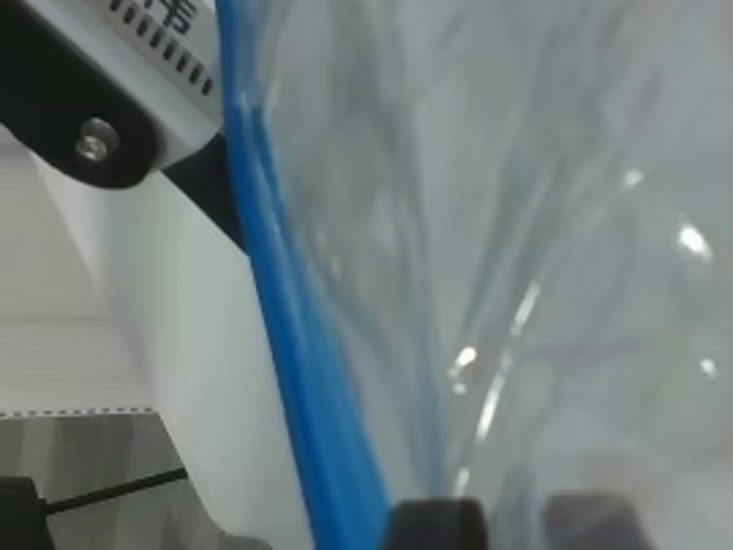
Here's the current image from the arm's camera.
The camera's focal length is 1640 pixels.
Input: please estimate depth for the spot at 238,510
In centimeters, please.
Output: About 51.2 centimeters
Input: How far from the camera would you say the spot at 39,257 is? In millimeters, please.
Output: About 1519 millimeters
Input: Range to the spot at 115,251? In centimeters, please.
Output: About 63.8 centimeters
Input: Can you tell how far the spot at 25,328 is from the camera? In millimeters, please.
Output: About 1558 millimeters
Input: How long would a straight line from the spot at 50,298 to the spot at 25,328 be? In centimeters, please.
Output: About 3.8 centimeters
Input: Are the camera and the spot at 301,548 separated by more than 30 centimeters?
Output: Yes
